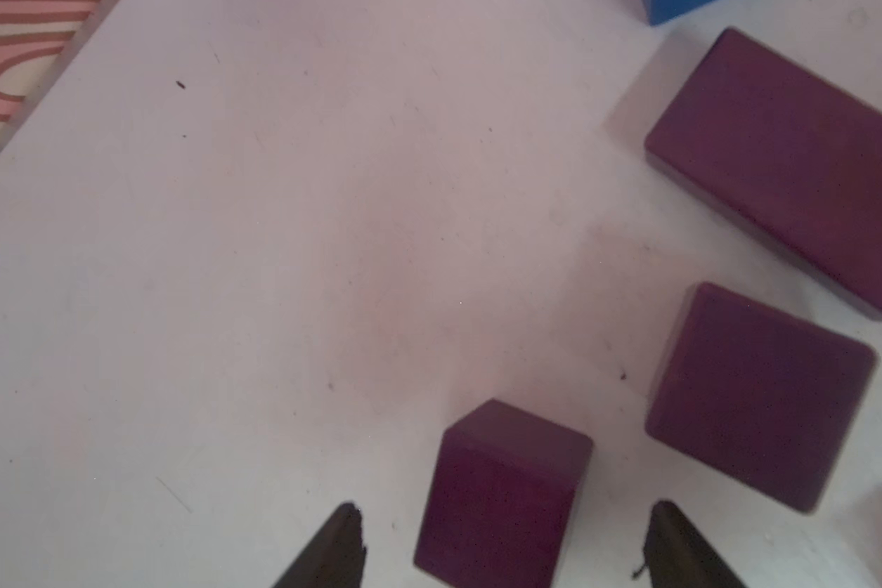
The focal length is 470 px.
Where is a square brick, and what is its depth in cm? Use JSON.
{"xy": [761, 398], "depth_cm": 8.5}
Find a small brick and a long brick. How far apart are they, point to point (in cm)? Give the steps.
Small brick: pixel (500, 539), depth ~ 10.1 cm
Long brick: pixel (827, 170), depth ~ 9.4 cm
Offset in the image plane ~ 9.7 cm
Depth offset = 10.1 - 9.4 = 0.7 cm
Total distance = sqrt(offset in the image plane**2 + depth offset**2) = sqrt(9.7**2 + 0.7**2) = 9.7 cm
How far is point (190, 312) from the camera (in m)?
0.17
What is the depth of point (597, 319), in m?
0.12
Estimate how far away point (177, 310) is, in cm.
17.3
